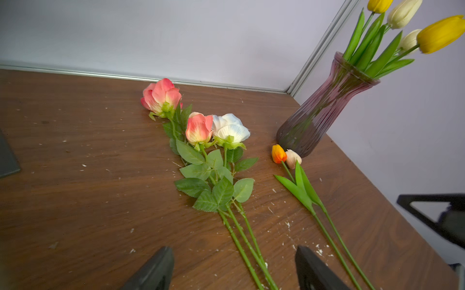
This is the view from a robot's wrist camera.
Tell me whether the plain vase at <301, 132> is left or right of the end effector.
Right
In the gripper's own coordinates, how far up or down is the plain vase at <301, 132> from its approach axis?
Down 1.7 inches
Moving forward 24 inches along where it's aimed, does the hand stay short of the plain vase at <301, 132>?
No
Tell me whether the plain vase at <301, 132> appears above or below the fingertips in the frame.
Above
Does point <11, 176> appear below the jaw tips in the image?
No
